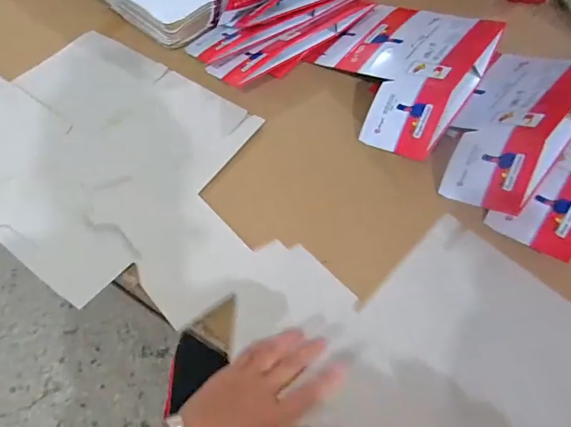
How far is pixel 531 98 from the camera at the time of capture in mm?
610

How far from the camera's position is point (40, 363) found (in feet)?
3.631

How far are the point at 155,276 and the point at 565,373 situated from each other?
0.501 meters

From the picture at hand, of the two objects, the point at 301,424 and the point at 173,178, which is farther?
the point at 173,178

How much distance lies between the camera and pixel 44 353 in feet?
3.674

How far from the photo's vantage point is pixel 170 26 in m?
0.676

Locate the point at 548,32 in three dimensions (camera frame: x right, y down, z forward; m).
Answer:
(0.595, -0.414, 0.895)

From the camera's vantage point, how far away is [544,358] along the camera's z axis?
517 mm

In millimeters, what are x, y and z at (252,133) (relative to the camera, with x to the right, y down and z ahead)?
(-53, -130, 636)

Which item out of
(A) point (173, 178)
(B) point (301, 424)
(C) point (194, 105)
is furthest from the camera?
(C) point (194, 105)

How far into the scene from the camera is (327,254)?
62.2 centimetres

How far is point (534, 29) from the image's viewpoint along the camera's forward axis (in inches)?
35.61

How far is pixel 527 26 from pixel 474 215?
2.019 ft

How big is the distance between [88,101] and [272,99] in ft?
0.998

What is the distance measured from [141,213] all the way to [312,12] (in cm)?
49.7

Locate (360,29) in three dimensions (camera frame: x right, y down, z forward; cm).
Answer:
(14.2, -35.6, 74.9)

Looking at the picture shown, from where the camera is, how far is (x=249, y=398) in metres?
0.340

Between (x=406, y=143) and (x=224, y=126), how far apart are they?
0.929ft

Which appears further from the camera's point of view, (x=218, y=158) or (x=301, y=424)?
(x=218, y=158)

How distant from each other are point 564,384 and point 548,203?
0.720 ft

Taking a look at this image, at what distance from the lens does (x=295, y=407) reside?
0.377m

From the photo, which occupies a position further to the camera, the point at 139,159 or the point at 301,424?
the point at 139,159

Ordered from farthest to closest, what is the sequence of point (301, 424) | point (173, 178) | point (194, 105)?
point (194, 105) → point (173, 178) → point (301, 424)
